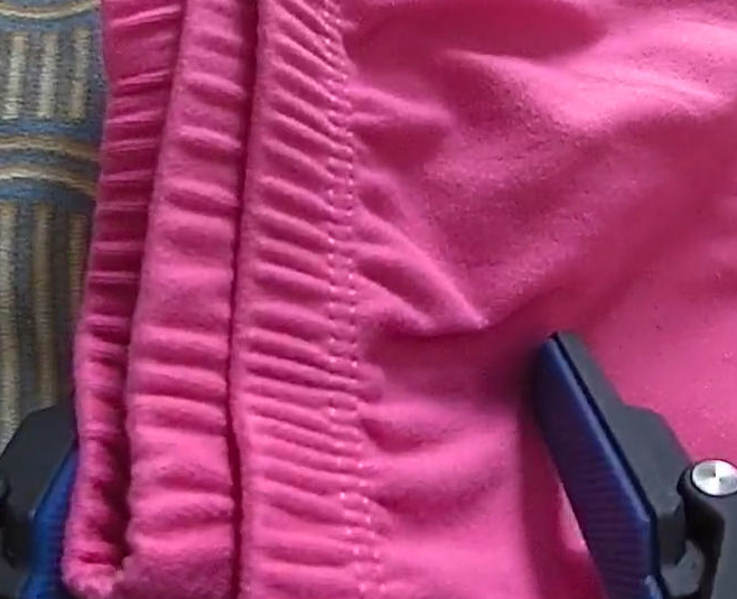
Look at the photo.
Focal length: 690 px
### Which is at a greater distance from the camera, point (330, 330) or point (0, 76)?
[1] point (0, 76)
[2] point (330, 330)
[1] point (0, 76)

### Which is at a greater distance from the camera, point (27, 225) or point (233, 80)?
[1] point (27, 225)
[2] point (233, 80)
[1] point (27, 225)

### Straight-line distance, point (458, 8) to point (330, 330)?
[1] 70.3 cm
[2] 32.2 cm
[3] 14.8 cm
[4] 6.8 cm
[4] 6.8 cm

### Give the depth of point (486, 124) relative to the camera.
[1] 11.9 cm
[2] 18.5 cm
[1] 11.9 cm

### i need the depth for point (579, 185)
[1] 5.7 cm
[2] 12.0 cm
[2] 12.0 cm

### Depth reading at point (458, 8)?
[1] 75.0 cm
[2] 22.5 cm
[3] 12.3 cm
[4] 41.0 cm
[3] 12.3 cm

